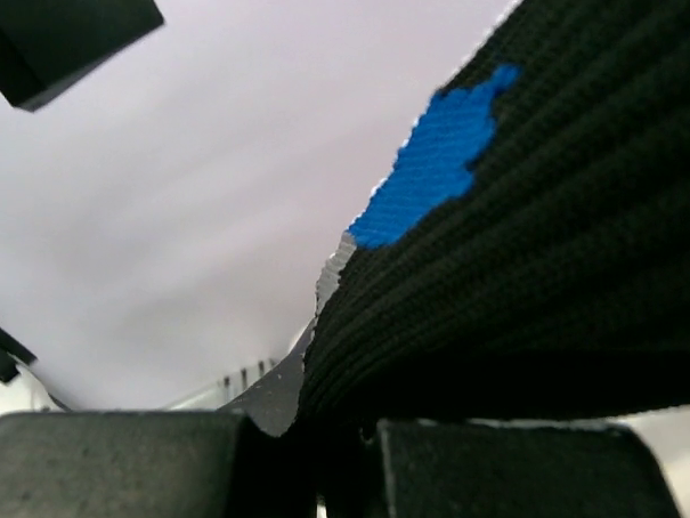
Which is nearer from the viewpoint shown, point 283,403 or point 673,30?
point 673,30

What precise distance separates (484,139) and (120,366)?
0.691m

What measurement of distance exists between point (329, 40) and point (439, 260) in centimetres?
47.6

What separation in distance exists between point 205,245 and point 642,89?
0.562m

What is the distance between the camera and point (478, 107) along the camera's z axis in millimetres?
62

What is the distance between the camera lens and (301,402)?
8.0 centimetres

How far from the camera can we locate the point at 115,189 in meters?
0.504

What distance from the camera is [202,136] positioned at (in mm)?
498

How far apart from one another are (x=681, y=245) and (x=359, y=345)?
0.045 metres

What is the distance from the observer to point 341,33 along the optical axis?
0.476 meters

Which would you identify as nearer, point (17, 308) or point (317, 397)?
point (317, 397)

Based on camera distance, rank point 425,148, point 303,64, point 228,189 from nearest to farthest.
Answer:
point 425,148, point 303,64, point 228,189

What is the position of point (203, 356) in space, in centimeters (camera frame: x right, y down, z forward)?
(-21.0, 14.5, 66.0)

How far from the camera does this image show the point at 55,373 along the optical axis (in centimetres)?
61.6

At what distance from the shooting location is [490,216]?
0.057 metres

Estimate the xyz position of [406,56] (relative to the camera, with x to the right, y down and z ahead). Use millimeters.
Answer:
(69, -227, 503)

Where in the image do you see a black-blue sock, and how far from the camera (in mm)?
(527,241), 53 mm

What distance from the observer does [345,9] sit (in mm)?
465
